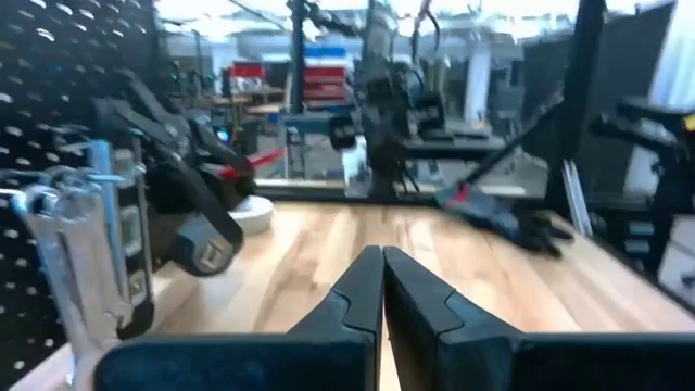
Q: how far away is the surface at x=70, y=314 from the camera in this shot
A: Maybe 22 centimetres.
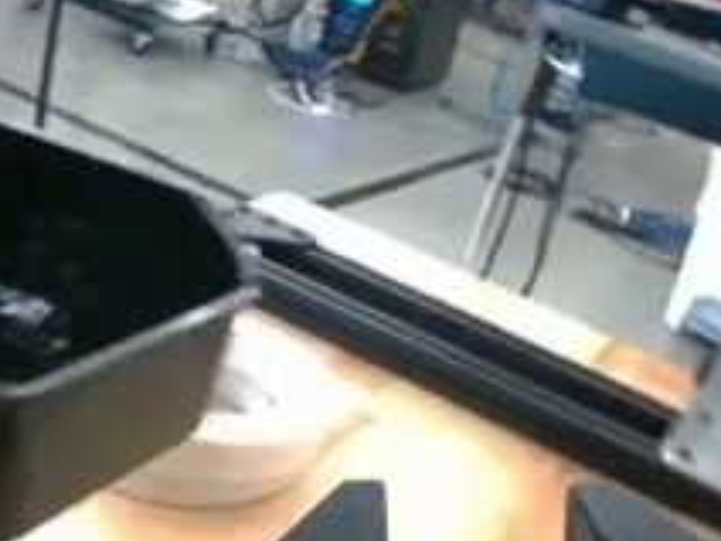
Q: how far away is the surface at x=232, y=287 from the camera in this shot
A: Maybe 27 centimetres.
